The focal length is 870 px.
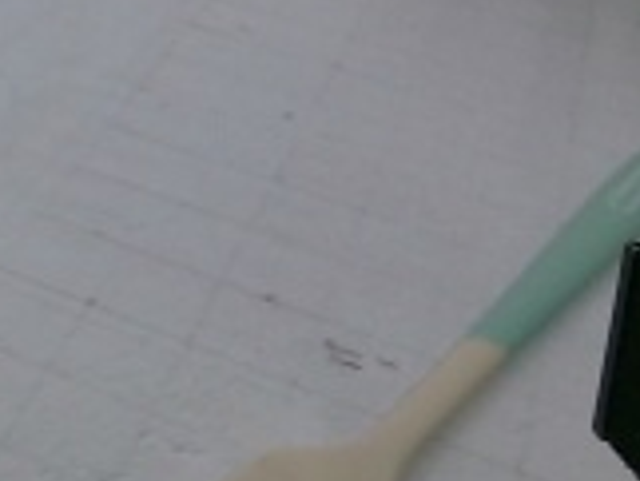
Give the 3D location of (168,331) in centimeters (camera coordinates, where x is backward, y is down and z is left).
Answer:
(-18.8, 2.0, 3.4)

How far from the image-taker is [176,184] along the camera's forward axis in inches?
8.86

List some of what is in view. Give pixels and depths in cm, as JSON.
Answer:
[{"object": "brush", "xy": [387, 439], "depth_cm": 17.8}]

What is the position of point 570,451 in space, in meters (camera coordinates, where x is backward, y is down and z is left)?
(-0.190, 0.043, -0.050)

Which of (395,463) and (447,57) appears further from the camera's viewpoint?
(447,57)

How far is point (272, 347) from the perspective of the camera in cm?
19.2

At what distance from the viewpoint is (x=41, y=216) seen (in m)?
0.21

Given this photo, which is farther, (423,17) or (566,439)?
(423,17)

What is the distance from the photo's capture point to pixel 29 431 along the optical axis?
0.16m

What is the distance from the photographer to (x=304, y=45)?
293mm

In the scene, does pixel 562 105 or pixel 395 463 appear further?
pixel 562 105

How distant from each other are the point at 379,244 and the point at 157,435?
0.08m

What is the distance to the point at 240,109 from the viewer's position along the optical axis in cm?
25.7

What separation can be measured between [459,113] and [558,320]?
8.5 centimetres

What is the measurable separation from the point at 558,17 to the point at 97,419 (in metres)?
0.24

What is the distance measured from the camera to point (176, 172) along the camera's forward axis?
229 millimetres

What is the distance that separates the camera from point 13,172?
0.707ft

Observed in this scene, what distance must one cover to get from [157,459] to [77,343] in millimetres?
33
